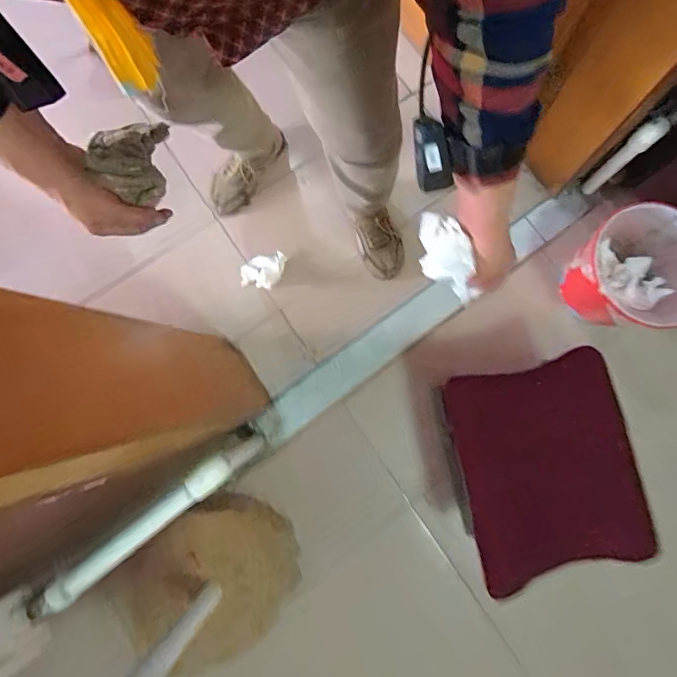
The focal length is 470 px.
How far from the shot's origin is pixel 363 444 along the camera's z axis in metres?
1.081

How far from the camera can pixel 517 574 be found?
748 millimetres

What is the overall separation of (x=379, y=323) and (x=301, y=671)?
0.901 meters

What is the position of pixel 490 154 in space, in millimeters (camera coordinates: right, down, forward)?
(137, -167, 383)

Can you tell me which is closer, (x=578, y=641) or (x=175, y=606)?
(x=175, y=606)

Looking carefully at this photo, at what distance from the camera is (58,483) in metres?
0.532

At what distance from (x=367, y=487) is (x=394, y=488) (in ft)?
0.216

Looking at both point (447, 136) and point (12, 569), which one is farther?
point (12, 569)

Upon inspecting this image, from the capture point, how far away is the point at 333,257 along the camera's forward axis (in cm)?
113.5

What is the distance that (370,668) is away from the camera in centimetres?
134.5

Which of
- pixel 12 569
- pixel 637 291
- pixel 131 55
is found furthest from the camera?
pixel 637 291

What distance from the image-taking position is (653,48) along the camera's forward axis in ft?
2.058

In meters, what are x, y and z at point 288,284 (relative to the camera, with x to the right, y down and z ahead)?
(-0.111, -0.138, 1.126)

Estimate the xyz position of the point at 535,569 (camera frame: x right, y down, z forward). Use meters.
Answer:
(0.306, 0.342, 0.737)

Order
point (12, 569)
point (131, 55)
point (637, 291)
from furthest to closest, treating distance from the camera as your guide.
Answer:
point (637, 291)
point (12, 569)
point (131, 55)

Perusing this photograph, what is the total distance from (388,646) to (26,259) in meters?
1.348

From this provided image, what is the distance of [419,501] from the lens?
1.060 m

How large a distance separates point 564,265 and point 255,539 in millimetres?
888

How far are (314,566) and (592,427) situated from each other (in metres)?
0.962

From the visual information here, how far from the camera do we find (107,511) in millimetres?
972

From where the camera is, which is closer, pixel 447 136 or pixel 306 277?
pixel 447 136

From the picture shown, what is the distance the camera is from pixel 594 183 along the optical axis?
98.7 centimetres

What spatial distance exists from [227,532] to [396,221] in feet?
2.431
